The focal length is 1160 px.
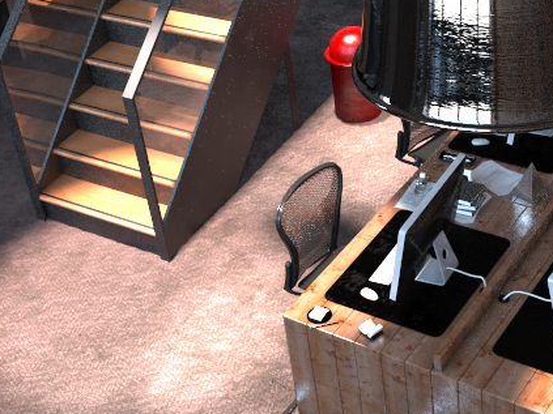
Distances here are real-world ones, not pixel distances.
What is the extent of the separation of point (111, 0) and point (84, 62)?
0.50 metres

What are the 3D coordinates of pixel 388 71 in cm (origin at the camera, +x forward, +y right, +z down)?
(171, 17, -20)

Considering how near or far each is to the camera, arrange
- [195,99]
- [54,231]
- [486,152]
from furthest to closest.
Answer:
[54,231] → [195,99] → [486,152]

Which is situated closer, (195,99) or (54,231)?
(195,99)

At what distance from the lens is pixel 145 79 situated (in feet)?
23.1

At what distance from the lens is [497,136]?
707 centimetres

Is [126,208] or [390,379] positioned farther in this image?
[126,208]

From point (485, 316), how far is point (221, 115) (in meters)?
2.71

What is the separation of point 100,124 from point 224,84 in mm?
1015

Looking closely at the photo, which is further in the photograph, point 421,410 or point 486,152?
point 486,152

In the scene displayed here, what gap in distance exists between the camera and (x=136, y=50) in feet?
27.0

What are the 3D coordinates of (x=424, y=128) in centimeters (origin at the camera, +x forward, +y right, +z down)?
(760, 96, -51)

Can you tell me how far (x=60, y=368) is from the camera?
6.98 m

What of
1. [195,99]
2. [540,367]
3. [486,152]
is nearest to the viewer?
[540,367]

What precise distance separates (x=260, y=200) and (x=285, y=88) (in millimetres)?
1505

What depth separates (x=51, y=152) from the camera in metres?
8.16

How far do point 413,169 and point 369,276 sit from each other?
2151 mm

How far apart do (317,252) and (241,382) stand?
868 millimetres

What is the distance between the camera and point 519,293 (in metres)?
5.94

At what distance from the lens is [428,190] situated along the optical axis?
22.1ft

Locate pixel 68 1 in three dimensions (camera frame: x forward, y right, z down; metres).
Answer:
(7.95, -1.44, -1.42)

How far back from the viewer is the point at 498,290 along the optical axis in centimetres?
594

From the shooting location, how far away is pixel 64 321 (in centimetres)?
733
